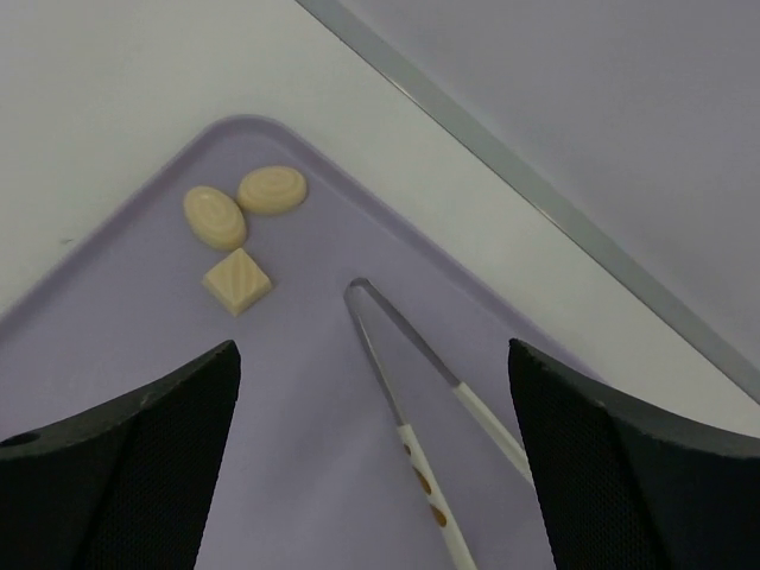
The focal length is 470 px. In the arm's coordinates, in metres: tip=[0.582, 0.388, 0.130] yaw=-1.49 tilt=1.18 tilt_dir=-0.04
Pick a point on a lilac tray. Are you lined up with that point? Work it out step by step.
Lilac tray: pixel (317, 487)
Where the gripper would land, going straight down: (318, 381)
Offset right in the picture ≈ 0.002 m
Offset up in the picture ≈ -0.053 m
Picture right, in the arm's axes = (cos(yaw), sin(yaw)) = (cos(-1.49), sin(-1.49)) = (0.081, -0.997)
Picture up, in the arm's axes = (-sin(yaw), cos(yaw)) = (0.997, 0.081)
Move = offset right × picture right + offset up × picture up = 0.002 × (0.081, -0.997) + (-0.053) × (0.997, 0.081) = (-0.053, -0.006) m
Goal = tip + move = (0.582, 0.388) + (-0.053, -0.006) = (0.529, 0.382) m
Distance to move = √((-0.053)² + (-0.006)²) = 0.053 m
Lined up (within 0.02 m)? 0.053 ≥ 0.02, so no
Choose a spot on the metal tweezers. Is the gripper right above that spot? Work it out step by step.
Metal tweezers: pixel (479, 410)
Where the gripper would land, going straight down: (318, 381)
Offset right in the picture ≈ 0.092 m
Offset up in the picture ≈ -0.015 m
Picture right, in the arm's axes = (cos(yaw), sin(yaw)) = (cos(-1.49), sin(-1.49)) = (0.081, -0.997)
Picture up, in the arm's axes = (-sin(yaw), cos(yaw)) = (0.997, 0.081)
Move = offset right × picture right + offset up × picture up = 0.092 × (0.081, -0.997) + (-0.015) × (0.997, 0.081) = (-0.008, -0.093) m
Goal = tip + move = (0.582, 0.388) + (-0.008, -0.093) = (0.574, 0.295) m
Distance to move = √((-0.008)² + (-0.093)²) = 0.093 m
Lined up (within 0.02 m)? 0.093 ≥ 0.02, so no
